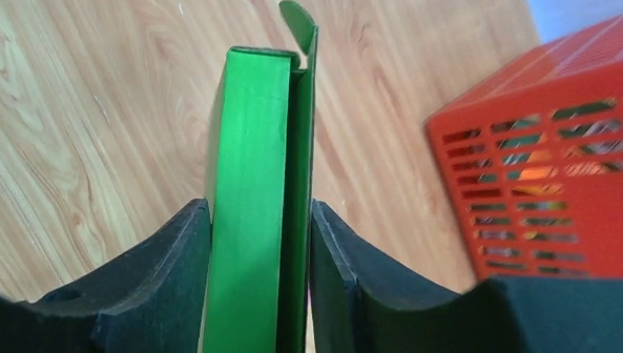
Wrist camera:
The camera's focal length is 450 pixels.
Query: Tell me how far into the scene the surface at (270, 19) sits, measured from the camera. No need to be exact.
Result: Around 34 cm.
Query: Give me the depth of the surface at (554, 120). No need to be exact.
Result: Around 36 cm.
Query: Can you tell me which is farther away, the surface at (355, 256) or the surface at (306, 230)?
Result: The surface at (306, 230).
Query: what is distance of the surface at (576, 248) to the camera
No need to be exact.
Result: Around 39 cm.
